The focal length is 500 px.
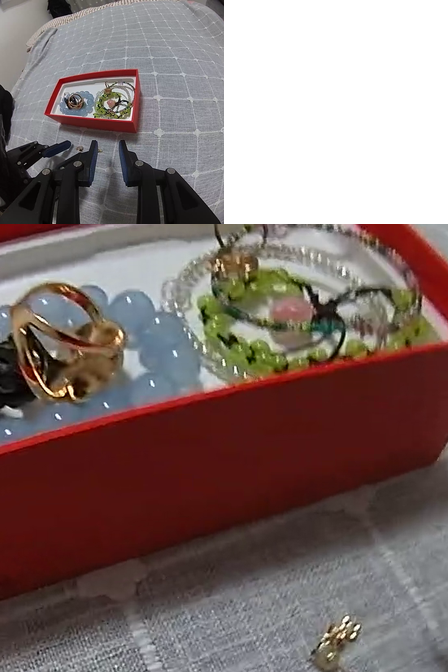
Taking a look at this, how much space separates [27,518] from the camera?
0.393ft

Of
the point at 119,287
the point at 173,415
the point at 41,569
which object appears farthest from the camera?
the point at 119,287

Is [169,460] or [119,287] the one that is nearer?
[169,460]

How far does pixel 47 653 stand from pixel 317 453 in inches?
3.26

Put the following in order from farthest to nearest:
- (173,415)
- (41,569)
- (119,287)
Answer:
(119,287), (41,569), (173,415)

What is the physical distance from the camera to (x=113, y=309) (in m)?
0.149

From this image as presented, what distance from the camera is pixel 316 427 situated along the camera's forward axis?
0.137 m

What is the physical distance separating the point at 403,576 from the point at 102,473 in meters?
0.088

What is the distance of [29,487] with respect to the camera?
11.2 cm

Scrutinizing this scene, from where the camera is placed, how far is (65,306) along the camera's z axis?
14.9 centimetres

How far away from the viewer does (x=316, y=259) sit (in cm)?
17.9

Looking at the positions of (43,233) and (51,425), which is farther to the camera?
(43,233)

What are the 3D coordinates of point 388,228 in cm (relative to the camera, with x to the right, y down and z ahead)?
(5.1, -7.0, 17.3)

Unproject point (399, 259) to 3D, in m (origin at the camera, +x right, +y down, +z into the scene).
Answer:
(0.053, -0.059, 0.170)

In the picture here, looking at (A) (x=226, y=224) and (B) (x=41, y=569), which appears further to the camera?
(A) (x=226, y=224)

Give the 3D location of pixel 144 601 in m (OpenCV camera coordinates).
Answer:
(-0.020, 0.038, 0.144)

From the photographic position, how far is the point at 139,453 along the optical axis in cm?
11.9

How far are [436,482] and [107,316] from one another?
0.109 meters

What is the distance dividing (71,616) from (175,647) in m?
0.027

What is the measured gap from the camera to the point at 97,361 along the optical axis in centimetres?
13.1

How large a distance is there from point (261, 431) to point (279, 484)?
0.087ft

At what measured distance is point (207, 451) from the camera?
12.8 centimetres

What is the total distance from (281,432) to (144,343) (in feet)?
0.132
